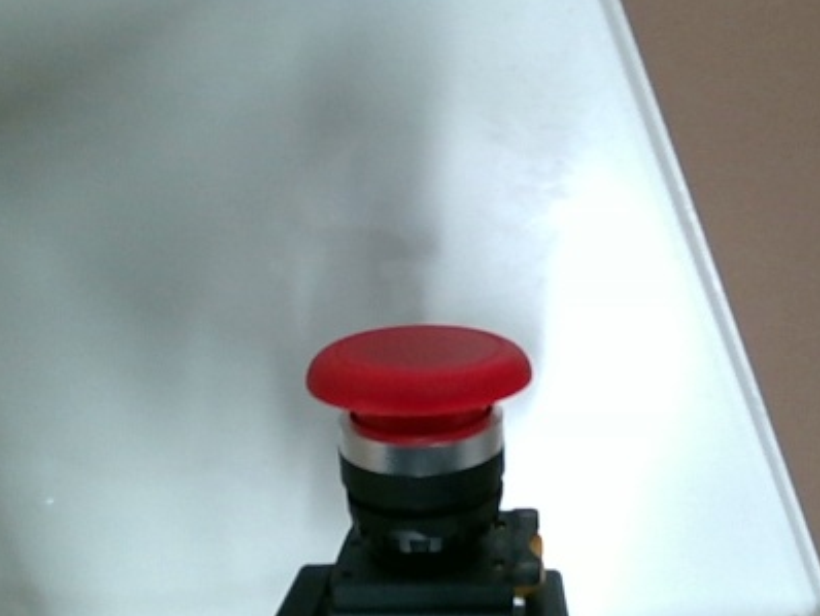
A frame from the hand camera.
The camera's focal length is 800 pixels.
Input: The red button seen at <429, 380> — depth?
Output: 128 millimetres
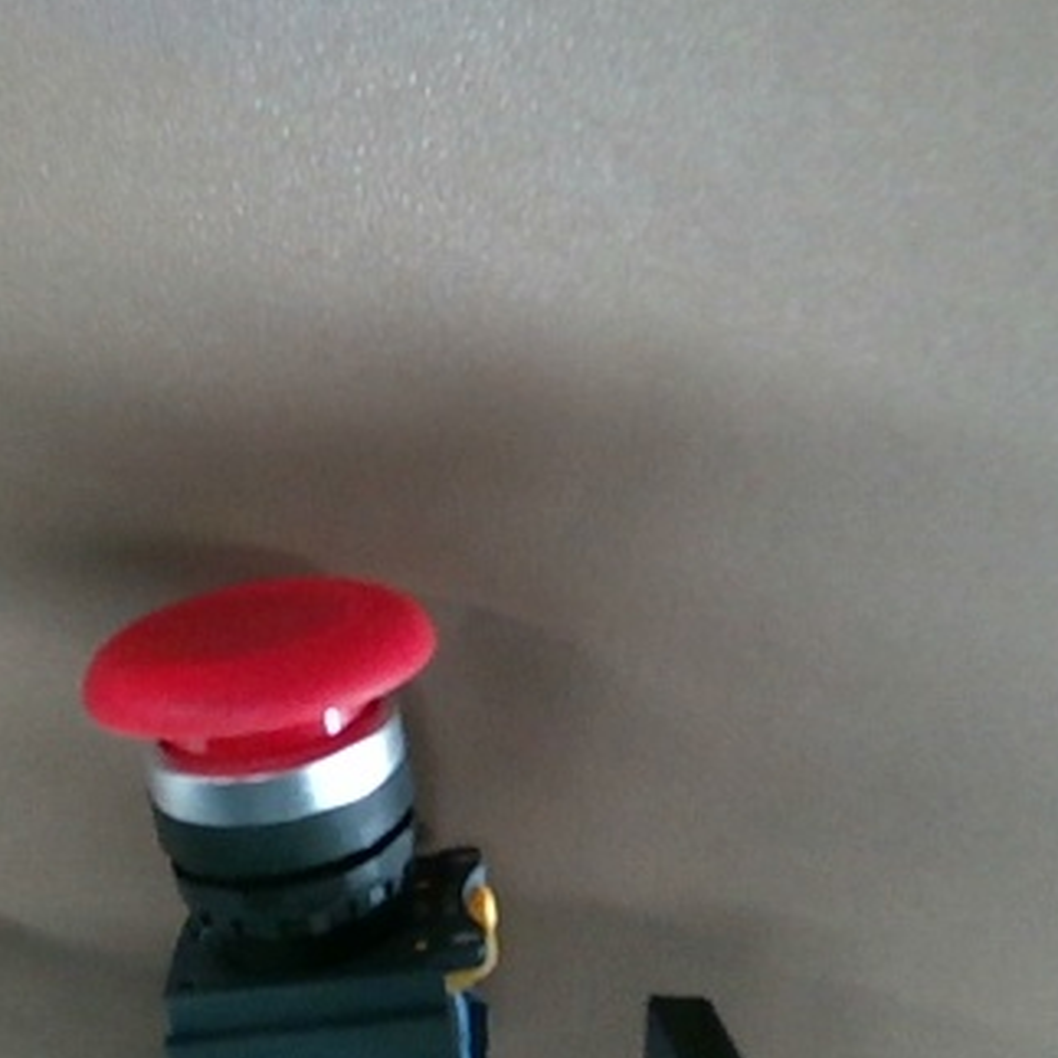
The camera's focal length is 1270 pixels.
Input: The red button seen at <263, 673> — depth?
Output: 130 millimetres
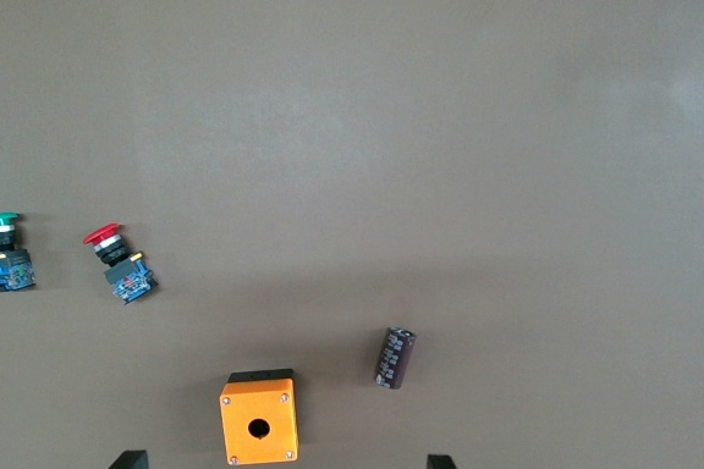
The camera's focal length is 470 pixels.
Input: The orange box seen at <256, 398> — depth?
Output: 472 millimetres
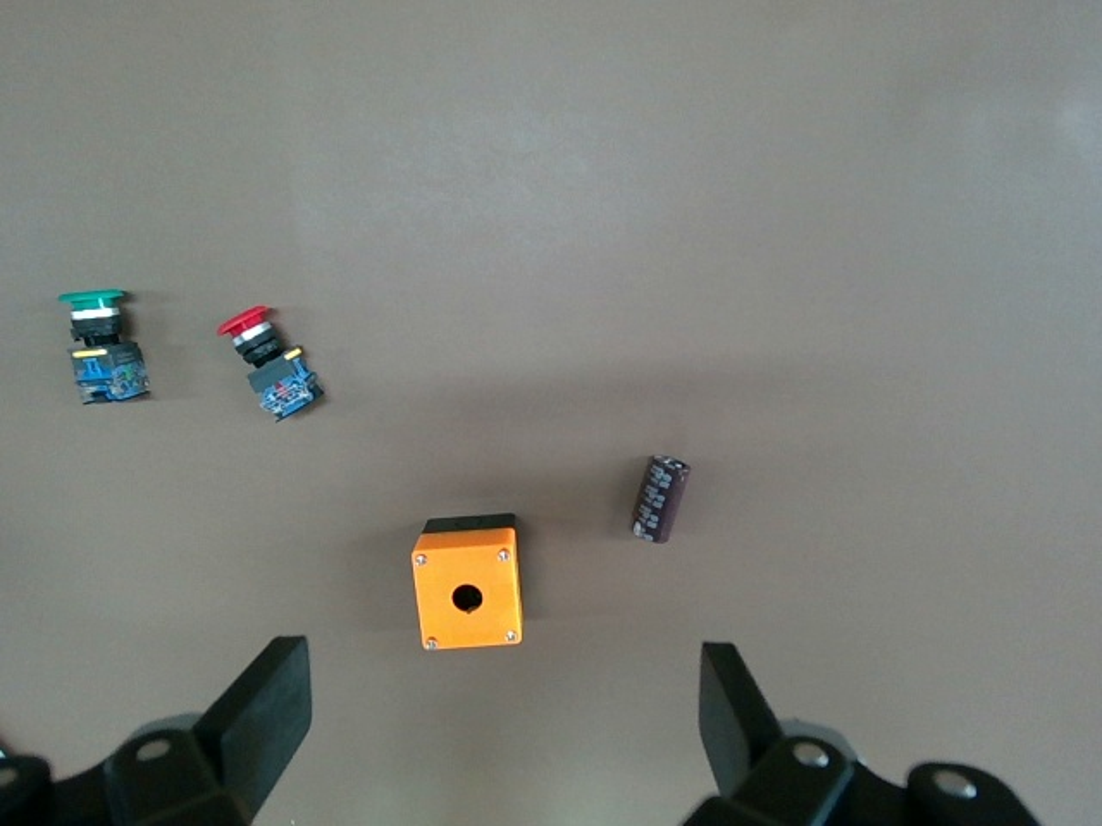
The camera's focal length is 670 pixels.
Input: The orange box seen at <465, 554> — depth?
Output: 469 millimetres
